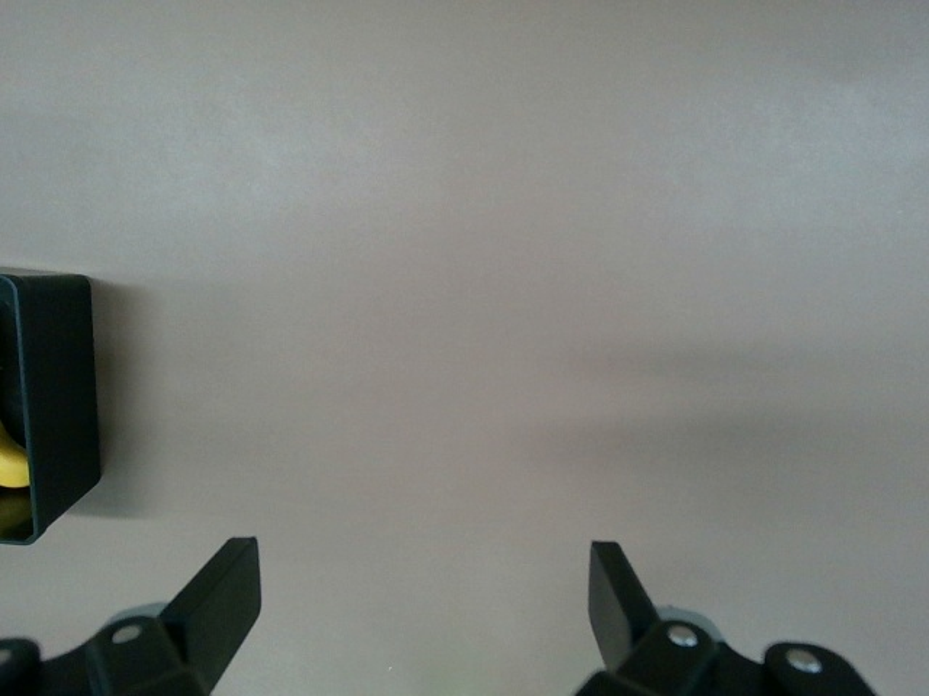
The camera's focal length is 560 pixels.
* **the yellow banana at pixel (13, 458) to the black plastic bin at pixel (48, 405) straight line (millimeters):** 95
